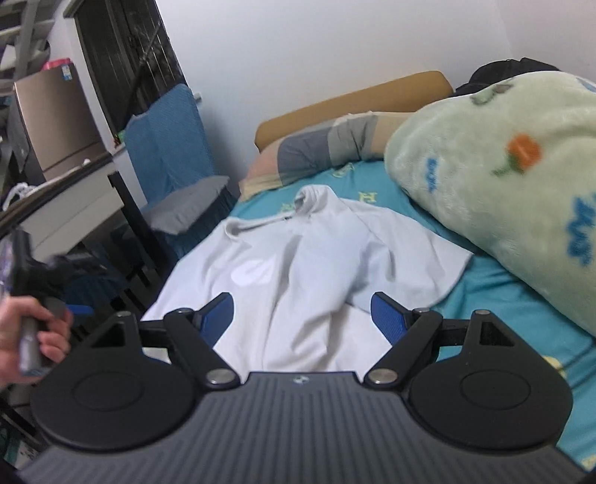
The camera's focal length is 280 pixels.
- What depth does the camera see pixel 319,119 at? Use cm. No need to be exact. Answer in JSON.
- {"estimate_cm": 101}
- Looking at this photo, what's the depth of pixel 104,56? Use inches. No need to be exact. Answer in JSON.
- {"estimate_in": 51}
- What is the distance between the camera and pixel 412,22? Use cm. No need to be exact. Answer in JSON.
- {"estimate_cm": 79}
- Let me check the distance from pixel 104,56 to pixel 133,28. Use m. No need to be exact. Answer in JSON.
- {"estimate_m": 0.36}
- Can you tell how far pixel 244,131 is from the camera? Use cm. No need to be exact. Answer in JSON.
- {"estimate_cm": 126}
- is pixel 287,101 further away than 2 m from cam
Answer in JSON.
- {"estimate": false}
